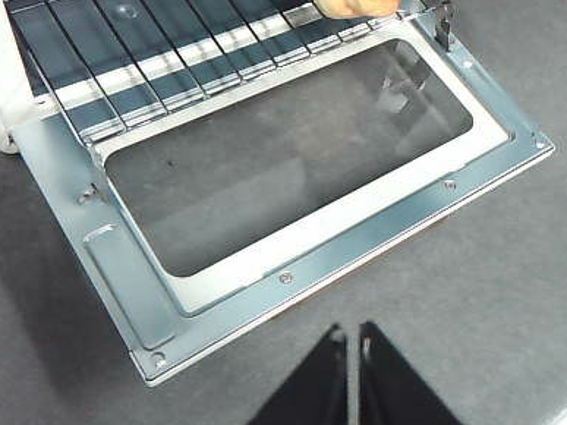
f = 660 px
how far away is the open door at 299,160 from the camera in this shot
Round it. about 45 cm
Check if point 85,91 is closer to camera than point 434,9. yes
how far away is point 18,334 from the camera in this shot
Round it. about 37 cm
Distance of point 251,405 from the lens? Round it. about 37 cm
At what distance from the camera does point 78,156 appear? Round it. about 38 cm
